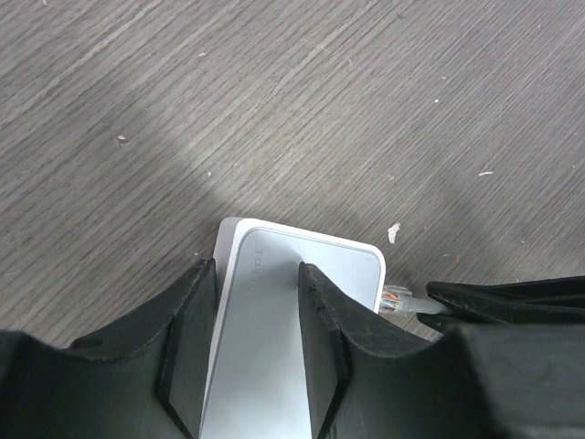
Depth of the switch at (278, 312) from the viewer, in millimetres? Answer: 145 millimeters.
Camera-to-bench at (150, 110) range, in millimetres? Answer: 144 millimeters.
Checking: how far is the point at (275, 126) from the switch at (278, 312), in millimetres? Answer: 76 millimeters.
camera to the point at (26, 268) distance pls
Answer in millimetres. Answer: 133 millimeters.
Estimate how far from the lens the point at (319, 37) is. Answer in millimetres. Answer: 169 millimeters.
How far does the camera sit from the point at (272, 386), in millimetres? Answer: 146 millimeters.
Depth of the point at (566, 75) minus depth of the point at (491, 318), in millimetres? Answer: 66 millimeters.
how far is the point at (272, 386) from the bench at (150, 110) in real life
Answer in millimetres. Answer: 113 millimeters.
